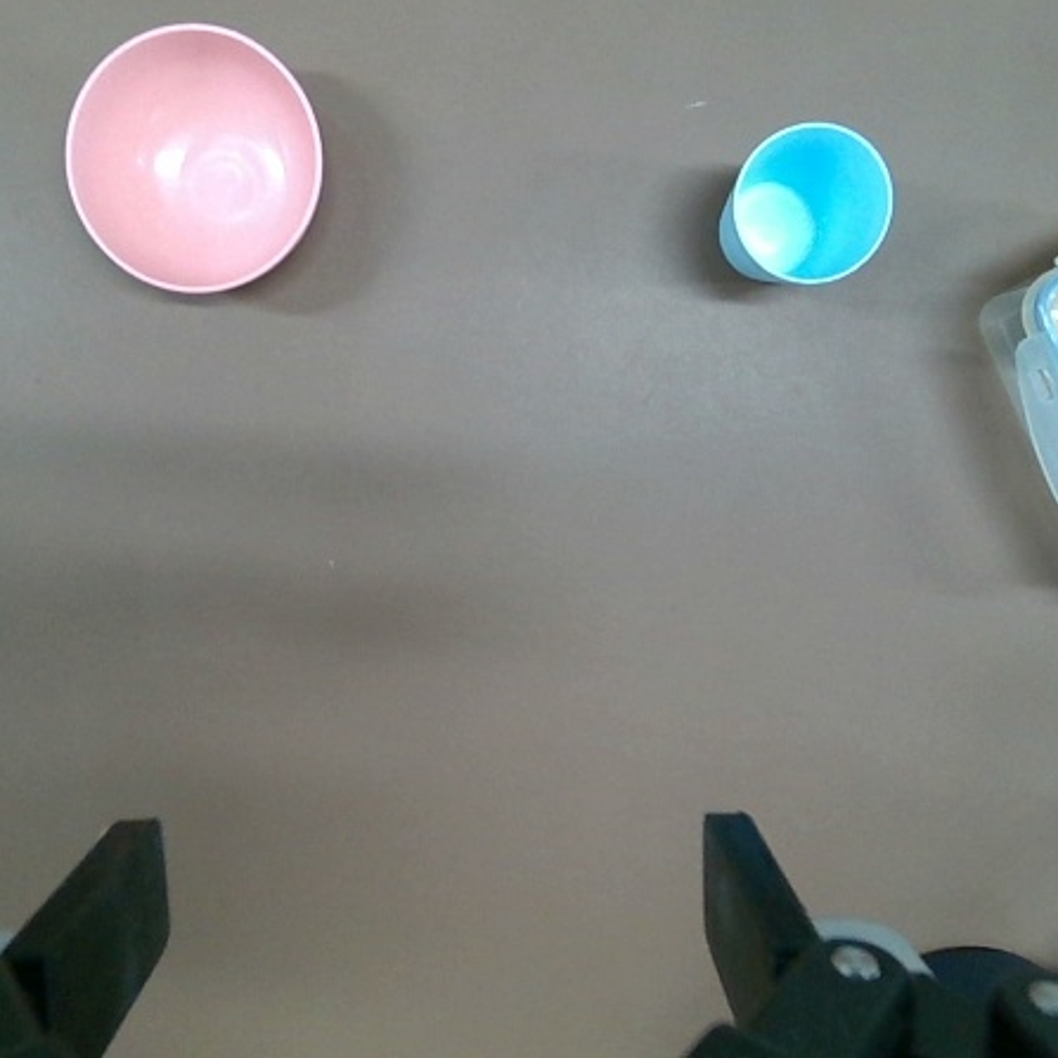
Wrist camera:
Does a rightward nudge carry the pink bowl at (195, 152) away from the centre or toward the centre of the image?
toward the centre
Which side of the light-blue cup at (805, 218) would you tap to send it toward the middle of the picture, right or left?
right
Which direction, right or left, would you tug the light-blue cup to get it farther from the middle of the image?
right
